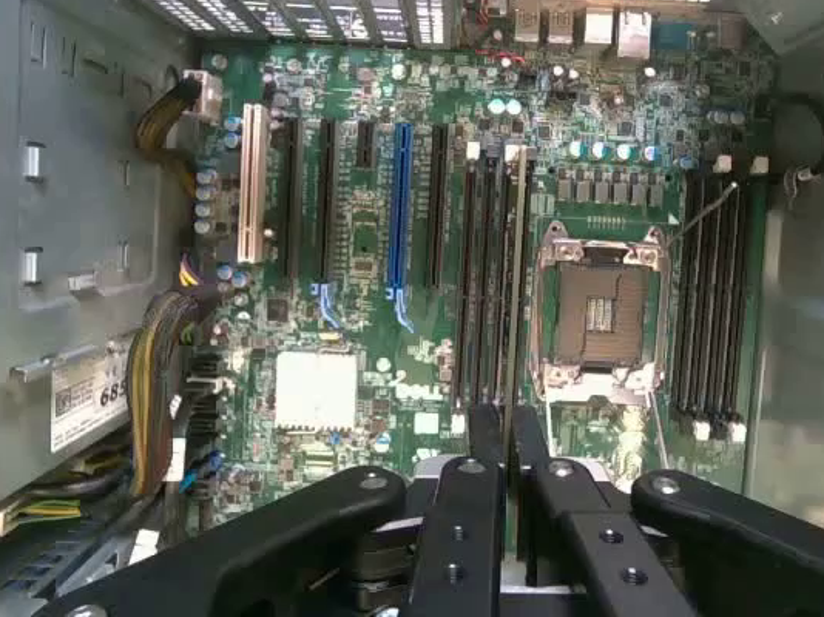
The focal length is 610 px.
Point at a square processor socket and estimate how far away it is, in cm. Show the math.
Location: (602, 300)
Edges: (599, 366), (605, 267)
Span in pixels = sqrt((605 - 599)^2 + (366 - 267)^2) = 99 px
True span: about 5.6 cm
Distance from the camera = focal length * true span / span in pixels = 610 * 5.6 / 99 = 34.5 cm
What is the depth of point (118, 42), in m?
0.265
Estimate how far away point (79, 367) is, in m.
0.253
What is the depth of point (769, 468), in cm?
32.9
